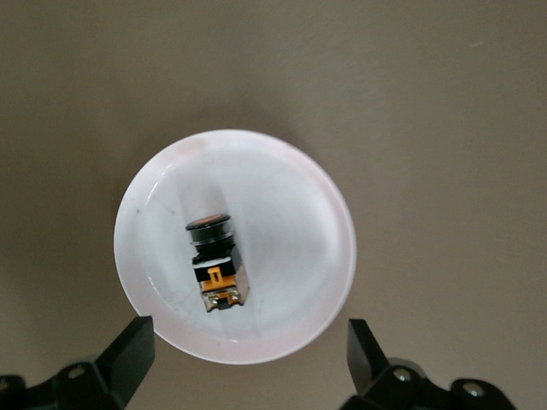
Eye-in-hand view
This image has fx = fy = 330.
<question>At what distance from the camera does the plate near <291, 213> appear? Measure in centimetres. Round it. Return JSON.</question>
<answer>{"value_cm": 26}</answer>
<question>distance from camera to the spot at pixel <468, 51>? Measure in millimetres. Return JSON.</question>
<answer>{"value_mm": 236}</answer>
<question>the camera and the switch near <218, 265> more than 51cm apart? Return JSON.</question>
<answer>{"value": false}</answer>
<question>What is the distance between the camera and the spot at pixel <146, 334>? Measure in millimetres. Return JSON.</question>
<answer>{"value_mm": 143}</answer>
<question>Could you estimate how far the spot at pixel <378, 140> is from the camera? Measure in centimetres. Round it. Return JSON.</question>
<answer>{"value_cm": 25}</answer>
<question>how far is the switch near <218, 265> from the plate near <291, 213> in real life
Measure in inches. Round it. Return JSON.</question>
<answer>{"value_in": 3}</answer>
